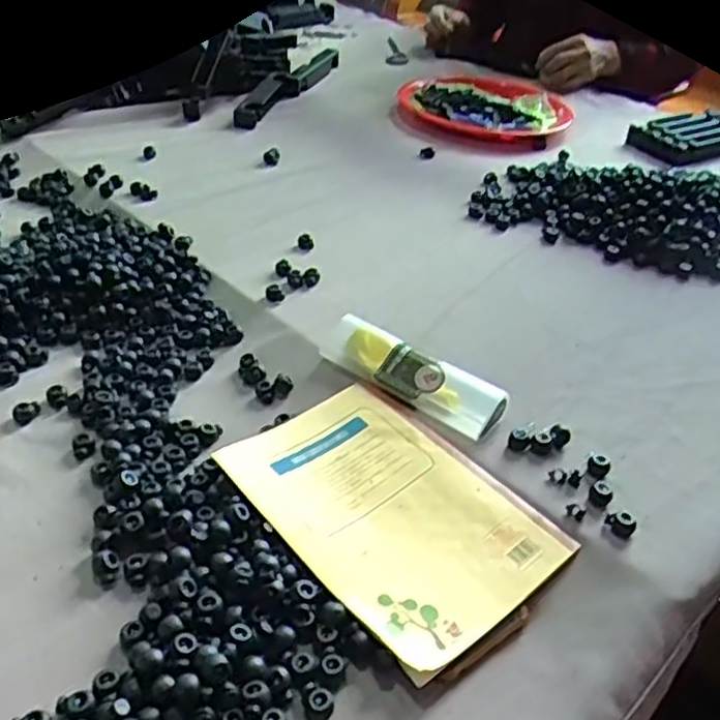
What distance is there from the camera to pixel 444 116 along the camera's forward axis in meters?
1.11

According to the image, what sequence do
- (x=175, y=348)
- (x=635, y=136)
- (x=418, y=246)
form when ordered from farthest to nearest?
1. (x=635, y=136)
2. (x=418, y=246)
3. (x=175, y=348)

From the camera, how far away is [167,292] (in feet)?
2.25

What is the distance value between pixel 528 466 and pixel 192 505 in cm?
23.4

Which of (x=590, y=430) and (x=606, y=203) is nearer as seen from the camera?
(x=590, y=430)

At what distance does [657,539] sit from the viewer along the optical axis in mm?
476

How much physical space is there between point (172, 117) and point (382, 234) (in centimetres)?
44.5

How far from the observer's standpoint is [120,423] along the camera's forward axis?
1.800ft

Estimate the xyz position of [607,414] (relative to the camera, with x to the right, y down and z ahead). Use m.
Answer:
(0.196, 0.043, 0.590)

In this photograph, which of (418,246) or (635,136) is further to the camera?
(635,136)

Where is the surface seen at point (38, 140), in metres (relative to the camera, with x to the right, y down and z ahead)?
(-0.421, -0.288, 0.977)

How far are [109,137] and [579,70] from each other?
2.630 feet

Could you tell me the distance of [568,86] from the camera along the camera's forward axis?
132.8 cm

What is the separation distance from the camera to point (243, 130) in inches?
42.19

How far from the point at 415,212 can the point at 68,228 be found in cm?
38.4

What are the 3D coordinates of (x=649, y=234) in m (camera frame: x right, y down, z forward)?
(0.313, -0.136, 0.806)

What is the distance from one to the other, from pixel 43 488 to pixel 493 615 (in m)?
0.31

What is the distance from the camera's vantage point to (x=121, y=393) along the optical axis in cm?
58.0

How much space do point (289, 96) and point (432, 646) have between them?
0.96 metres

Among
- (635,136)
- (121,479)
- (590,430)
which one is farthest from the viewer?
(635,136)

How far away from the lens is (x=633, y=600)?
44.4 centimetres

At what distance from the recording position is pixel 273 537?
18.49 inches
